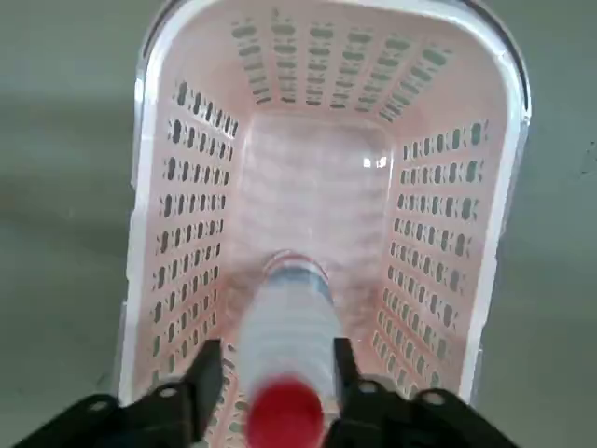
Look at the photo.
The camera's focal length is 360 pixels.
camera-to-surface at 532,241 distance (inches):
14.4
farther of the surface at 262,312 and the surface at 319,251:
surface at 319,251
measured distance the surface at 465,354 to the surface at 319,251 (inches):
7.2
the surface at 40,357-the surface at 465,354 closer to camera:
surface at 465,354
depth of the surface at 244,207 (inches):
14.0
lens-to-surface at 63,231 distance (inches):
14.5
